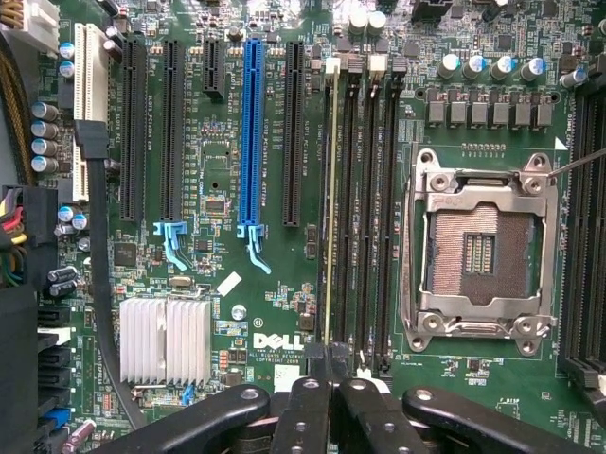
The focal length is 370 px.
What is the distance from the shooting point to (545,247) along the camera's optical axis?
0.187 metres

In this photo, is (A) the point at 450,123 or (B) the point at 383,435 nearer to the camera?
(B) the point at 383,435

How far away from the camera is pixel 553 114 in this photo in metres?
0.185

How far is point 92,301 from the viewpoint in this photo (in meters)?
0.198

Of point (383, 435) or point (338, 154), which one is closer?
point (383, 435)

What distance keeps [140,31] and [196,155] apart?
7.0 cm

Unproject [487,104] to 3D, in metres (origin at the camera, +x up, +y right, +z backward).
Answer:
(0.063, 0.091, -0.183)

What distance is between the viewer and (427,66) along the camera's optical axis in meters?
0.187

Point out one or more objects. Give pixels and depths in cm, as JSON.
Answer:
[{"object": "CPU socket", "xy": [479, 251], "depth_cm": 18.7}, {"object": "ram", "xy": [326, 208], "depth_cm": 18.9}]

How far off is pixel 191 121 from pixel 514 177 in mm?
165

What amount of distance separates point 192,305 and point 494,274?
6.02 inches

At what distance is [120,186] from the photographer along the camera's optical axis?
7.38 inches

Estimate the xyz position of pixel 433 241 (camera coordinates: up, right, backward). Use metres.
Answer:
(-0.005, 0.066, -0.187)

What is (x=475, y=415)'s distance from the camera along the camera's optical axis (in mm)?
91

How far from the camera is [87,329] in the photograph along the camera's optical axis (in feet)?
0.655

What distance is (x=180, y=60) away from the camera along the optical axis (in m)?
0.186

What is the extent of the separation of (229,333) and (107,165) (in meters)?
0.105
